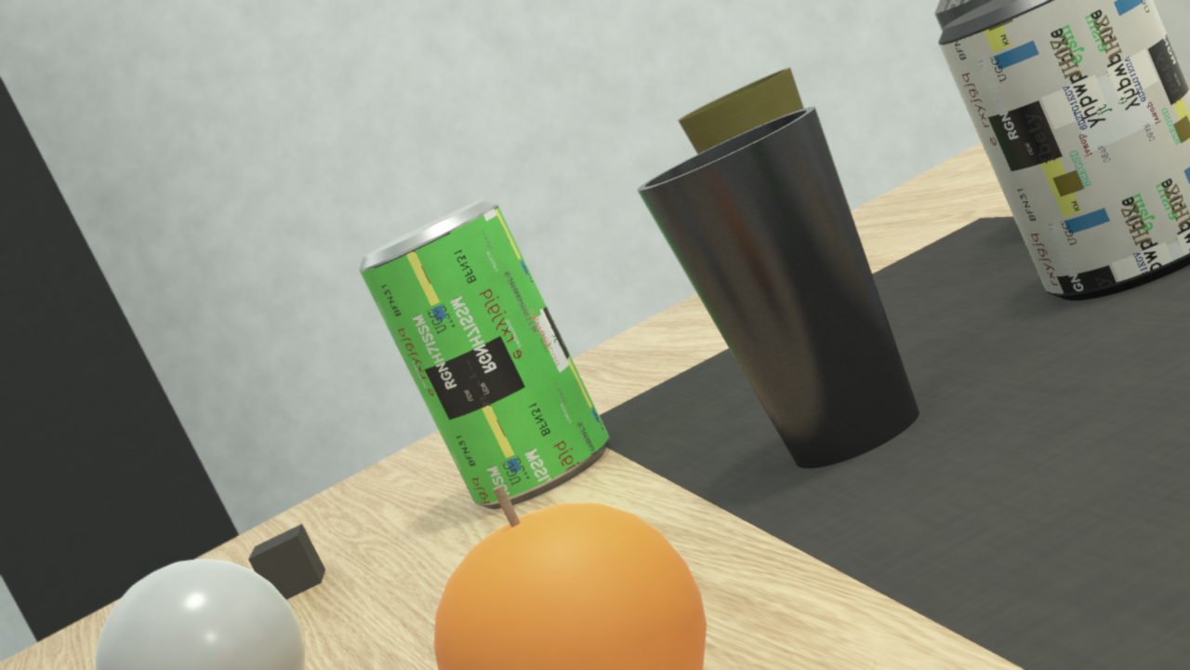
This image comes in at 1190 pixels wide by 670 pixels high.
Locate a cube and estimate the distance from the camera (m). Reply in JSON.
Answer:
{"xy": [288, 562], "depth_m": 0.735}

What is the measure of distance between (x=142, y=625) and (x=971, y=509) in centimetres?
25.4

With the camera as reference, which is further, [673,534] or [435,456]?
[435,456]

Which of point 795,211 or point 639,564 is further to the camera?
point 795,211

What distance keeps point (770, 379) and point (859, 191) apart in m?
2.569

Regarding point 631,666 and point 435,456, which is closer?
point 631,666

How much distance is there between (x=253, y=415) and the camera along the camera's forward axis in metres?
3.280

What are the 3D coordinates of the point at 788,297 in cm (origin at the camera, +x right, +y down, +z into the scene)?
(6.2, -1.2, 53.3)

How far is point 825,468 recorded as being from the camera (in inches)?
21.67

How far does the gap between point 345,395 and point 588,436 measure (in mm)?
2589

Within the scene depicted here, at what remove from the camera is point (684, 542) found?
54.4 cm

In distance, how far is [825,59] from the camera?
119.01 inches

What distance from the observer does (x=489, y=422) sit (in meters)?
0.696

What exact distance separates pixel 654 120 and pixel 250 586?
2.603 metres

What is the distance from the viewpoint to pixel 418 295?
2.260ft

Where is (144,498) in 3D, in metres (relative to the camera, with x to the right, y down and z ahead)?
(-0.790, 0.286, 2.906)

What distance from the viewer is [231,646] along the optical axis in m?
0.512

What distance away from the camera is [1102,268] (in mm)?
587
